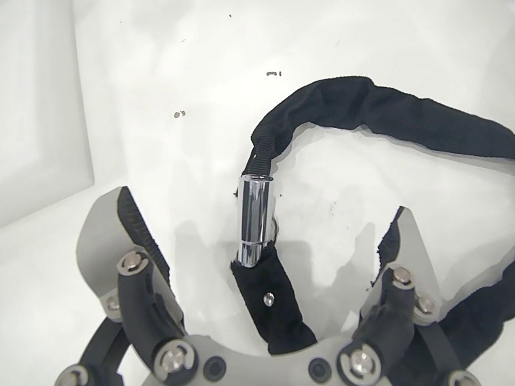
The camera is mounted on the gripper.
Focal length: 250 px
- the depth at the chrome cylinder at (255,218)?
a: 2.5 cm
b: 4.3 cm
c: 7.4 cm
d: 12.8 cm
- d
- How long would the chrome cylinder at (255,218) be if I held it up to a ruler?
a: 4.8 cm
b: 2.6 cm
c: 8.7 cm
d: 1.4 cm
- a
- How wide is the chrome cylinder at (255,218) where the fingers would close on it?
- 2.0 cm
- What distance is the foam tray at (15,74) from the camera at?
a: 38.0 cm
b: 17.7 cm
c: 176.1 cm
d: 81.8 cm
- b
